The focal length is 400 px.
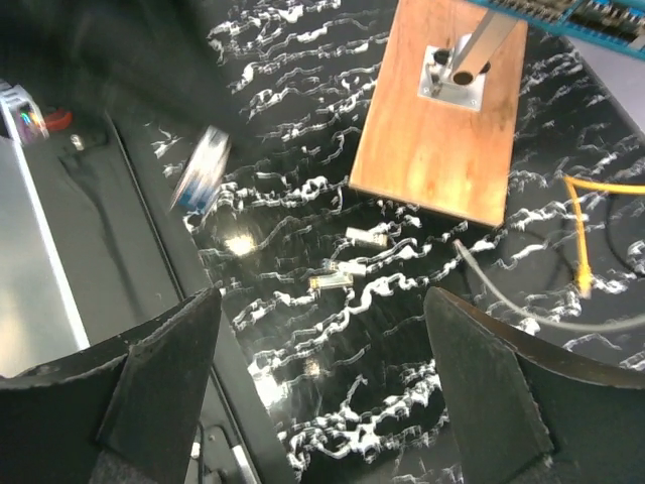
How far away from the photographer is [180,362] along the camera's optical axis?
0.109 metres

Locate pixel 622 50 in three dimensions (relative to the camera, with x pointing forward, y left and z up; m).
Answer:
(0.314, -0.238, 0.157)

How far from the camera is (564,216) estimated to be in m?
0.576

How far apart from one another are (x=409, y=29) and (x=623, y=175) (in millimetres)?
408

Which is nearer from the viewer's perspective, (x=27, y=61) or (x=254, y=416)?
(x=254, y=416)

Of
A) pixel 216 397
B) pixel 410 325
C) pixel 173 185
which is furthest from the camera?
pixel 173 185

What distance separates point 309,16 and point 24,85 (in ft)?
1.480

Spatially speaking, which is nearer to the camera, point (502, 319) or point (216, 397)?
point (216, 397)

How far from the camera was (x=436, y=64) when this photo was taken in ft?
1.940

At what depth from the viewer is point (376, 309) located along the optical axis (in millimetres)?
519

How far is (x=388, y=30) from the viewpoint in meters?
0.655

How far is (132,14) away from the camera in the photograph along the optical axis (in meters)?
0.632

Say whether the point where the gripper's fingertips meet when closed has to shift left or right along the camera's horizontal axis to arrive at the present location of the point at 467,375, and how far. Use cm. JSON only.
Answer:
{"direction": "right", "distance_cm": 4.0}

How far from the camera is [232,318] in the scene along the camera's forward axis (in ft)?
1.655

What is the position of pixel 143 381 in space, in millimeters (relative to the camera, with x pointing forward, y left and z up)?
(87, 41, -30)

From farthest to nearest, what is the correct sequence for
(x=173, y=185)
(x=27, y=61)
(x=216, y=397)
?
(x=27, y=61)
(x=173, y=185)
(x=216, y=397)

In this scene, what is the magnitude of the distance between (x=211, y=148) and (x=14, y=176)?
270mm

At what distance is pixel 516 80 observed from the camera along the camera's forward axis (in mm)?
628

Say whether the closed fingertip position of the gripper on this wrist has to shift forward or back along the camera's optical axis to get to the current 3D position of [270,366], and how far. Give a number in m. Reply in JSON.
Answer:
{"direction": "forward", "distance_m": 0.340}

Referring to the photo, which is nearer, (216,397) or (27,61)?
(216,397)

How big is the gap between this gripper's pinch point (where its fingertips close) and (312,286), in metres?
0.374

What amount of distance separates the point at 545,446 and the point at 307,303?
45.3cm

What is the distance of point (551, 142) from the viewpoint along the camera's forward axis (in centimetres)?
61.2

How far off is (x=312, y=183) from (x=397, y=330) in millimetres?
235

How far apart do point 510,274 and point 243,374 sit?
0.381 m

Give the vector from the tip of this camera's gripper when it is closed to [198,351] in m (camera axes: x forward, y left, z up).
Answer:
(-0.026, 0.039, -0.014)

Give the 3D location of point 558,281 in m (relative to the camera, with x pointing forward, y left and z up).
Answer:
(0.546, -0.324, -0.050)
